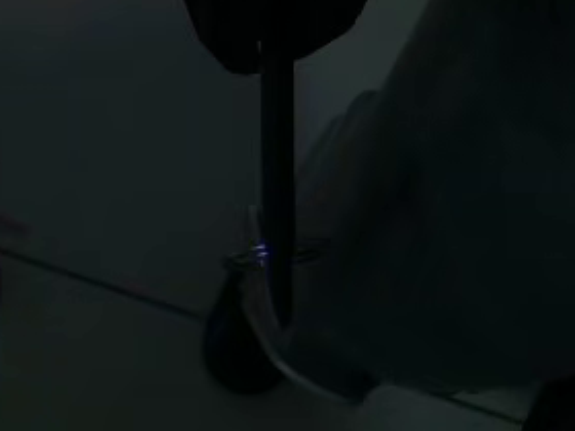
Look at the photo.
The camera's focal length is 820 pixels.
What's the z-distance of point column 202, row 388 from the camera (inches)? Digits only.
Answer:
22.4
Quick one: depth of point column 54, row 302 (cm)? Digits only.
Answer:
56.5
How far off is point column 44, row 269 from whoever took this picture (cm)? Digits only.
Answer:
56.9
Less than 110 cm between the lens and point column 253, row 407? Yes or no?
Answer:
Yes.
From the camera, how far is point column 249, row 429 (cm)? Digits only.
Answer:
57.0
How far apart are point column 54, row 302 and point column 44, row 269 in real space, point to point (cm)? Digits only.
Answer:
2.5
